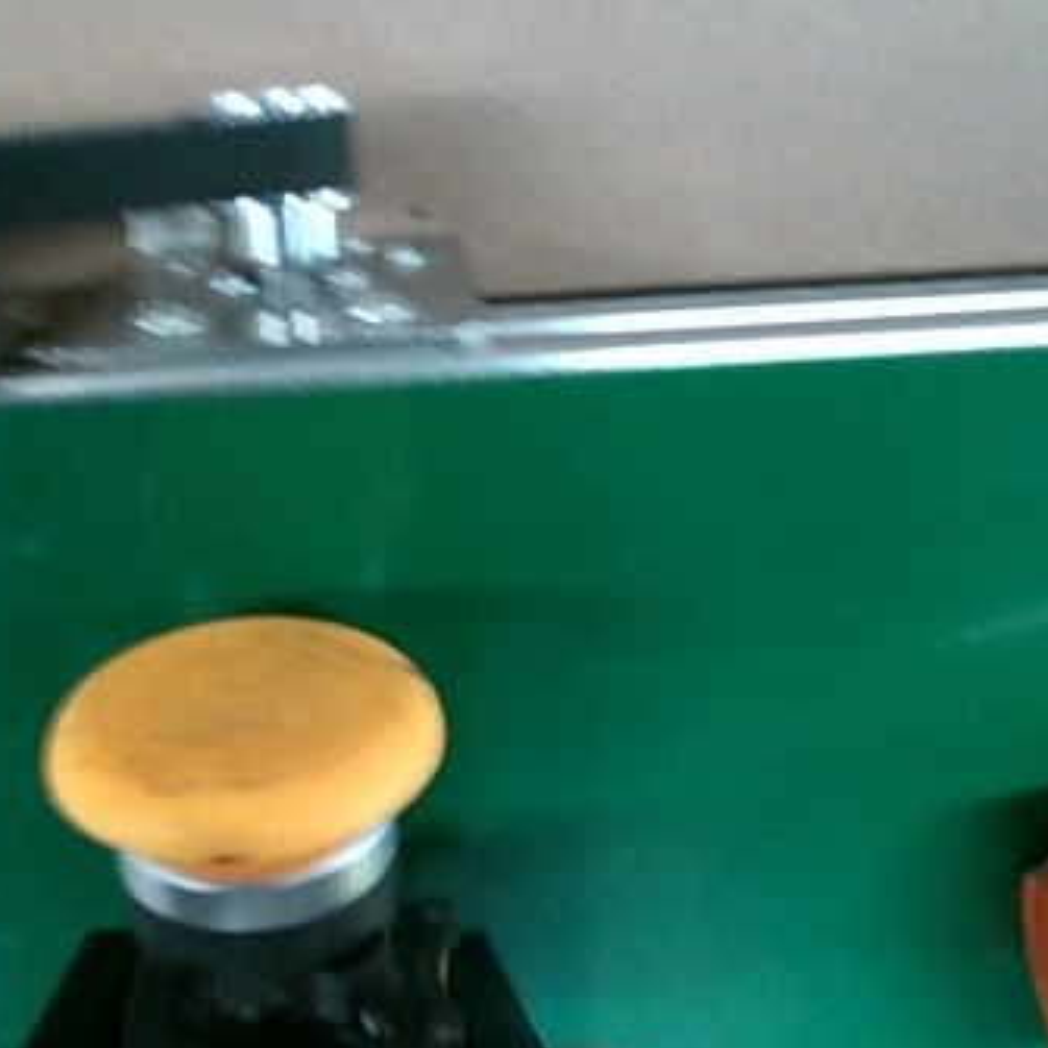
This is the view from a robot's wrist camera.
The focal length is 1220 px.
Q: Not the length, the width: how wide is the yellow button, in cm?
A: Approx. 4.0 cm
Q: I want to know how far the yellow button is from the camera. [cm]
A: Approx. 12.0 cm
